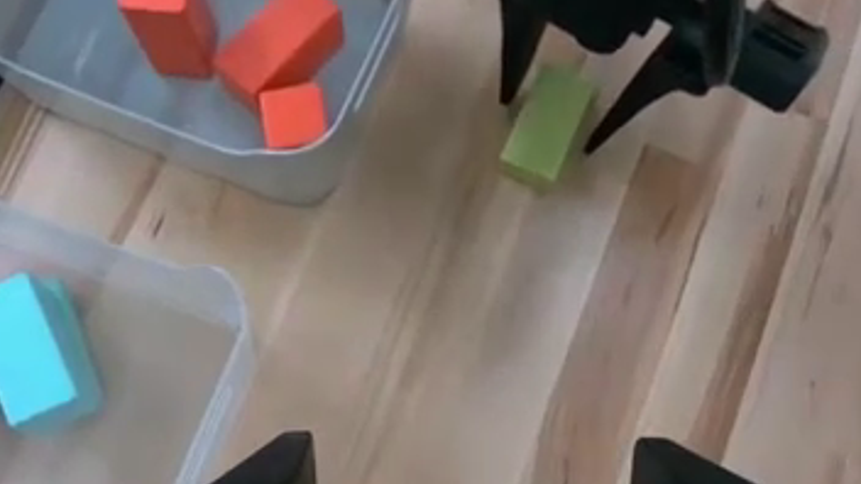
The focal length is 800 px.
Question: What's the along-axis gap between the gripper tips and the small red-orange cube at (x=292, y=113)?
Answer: 28.6 cm from the fingertips.

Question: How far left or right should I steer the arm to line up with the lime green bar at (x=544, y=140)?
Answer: About 4.7 cm right, I think.

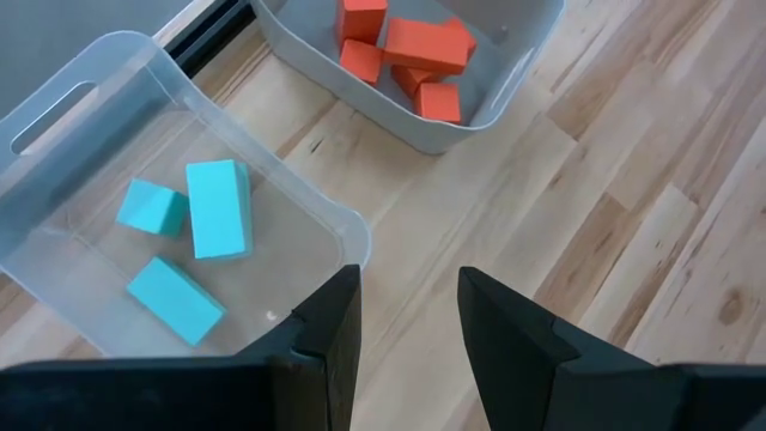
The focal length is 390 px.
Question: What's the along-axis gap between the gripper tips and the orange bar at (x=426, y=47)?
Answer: 20.6 cm from the fingertips.

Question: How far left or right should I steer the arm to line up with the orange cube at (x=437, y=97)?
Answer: About 2.8 cm right, I think.

